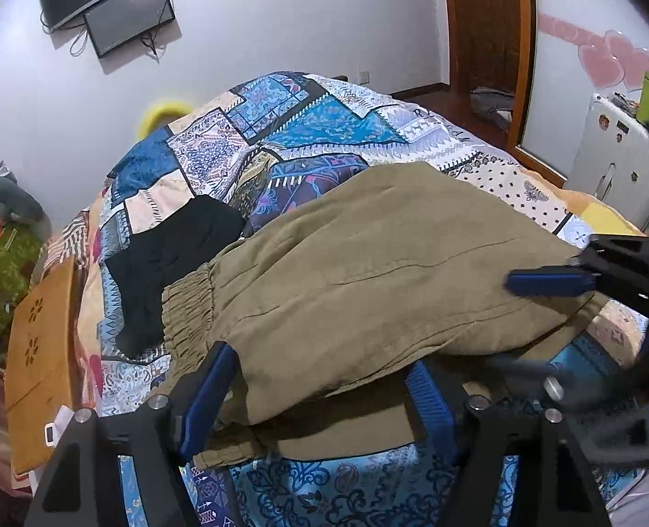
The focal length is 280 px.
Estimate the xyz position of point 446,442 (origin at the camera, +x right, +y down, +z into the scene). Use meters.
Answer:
(0.037, 0.052, 0.065)

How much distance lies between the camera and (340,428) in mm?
135

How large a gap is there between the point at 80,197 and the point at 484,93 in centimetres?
253.4

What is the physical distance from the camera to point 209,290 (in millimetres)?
210

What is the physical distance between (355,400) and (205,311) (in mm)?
124

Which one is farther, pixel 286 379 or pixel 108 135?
pixel 108 135

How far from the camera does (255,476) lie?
13.3 centimetres

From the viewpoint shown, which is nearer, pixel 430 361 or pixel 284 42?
pixel 430 361

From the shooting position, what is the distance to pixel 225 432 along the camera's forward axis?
0.14 meters

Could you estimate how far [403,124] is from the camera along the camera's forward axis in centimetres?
51.6

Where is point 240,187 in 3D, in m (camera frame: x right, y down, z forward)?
(-0.141, -0.129, 0.453)

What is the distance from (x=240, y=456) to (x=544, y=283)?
206 mm

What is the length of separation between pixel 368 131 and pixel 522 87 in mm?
1121

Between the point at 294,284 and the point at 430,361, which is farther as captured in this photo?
the point at 294,284

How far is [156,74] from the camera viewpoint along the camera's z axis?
38.14 inches

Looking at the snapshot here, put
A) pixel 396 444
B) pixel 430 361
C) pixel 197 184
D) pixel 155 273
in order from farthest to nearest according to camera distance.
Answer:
pixel 197 184, pixel 155 273, pixel 396 444, pixel 430 361

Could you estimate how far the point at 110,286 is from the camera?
40.5cm

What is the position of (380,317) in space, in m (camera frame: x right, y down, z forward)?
(0.025, 0.023, 0.119)

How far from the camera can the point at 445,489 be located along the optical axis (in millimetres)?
99

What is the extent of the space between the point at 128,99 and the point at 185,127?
814 millimetres

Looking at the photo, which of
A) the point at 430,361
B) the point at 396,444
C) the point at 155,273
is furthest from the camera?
the point at 155,273

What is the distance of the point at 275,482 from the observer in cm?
12.6

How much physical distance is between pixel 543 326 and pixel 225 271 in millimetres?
230
